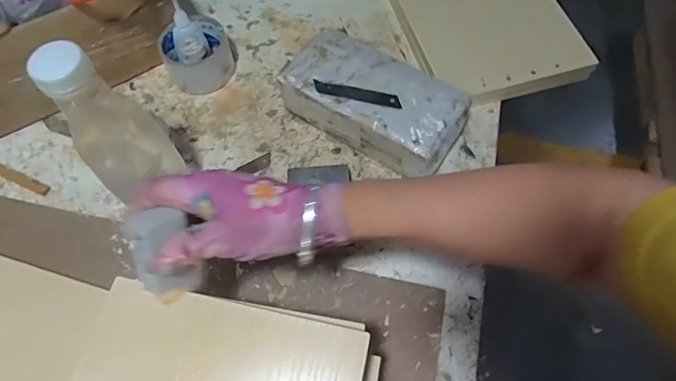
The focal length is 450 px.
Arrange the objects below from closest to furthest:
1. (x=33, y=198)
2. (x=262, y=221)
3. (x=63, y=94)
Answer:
(x=262, y=221) < (x=63, y=94) < (x=33, y=198)

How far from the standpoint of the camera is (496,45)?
646 millimetres

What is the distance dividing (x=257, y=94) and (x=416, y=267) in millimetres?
304

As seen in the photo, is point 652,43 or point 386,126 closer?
point 386,126

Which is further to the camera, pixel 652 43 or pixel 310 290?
pixel 652 43

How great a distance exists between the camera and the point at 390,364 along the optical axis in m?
0.424

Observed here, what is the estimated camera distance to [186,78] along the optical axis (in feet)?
1.909

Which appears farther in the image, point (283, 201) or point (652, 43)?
point (652, 43)

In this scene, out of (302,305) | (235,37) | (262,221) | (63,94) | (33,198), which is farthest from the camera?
(235,37)

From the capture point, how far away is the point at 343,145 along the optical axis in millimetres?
553

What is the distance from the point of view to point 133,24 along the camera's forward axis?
0.555 m

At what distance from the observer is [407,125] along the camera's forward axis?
48.4 centimetres

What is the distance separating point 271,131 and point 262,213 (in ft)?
0.936

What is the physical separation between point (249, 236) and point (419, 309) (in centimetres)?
21.9

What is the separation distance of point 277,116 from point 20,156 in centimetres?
32.5

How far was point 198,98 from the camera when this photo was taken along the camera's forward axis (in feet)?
1.960

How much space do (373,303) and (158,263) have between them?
225 millimetres

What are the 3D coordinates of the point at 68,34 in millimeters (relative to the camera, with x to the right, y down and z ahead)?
(-300, -174, 503)

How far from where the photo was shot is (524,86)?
1.785 feet

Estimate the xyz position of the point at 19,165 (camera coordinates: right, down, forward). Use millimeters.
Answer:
(-392, -30, 555)

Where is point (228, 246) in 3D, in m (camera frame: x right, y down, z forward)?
(-0.073, 0.037, 0.298)

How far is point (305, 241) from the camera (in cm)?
30.8

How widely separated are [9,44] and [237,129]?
0.254m
